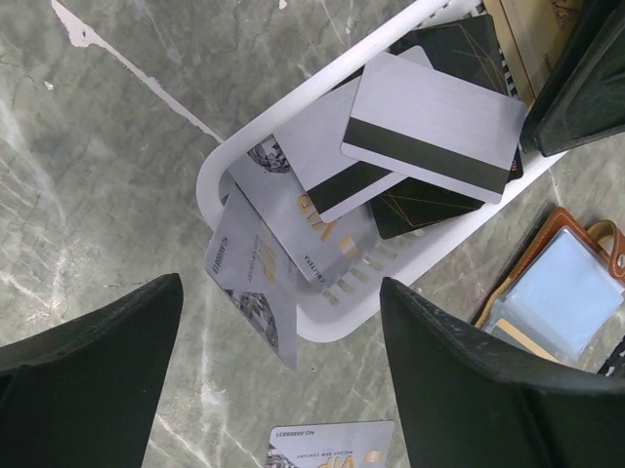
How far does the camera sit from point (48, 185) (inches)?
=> 7.1 inches.
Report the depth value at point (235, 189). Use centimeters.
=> 19.7 centimeters.
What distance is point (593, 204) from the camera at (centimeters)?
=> 30.4 centimeters.
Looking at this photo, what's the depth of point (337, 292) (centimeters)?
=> 22.4 centimeters.
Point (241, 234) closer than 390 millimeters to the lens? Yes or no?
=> Yes.
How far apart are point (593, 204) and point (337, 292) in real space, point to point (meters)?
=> 0.209 meters.
